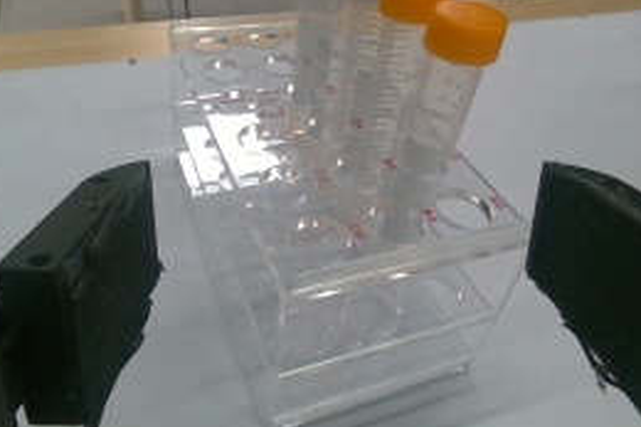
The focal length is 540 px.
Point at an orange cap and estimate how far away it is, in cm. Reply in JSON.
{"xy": [464, 38], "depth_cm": 14.0}
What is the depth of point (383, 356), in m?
0.18
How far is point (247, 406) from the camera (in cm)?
18.1
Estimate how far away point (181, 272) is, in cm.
22.3
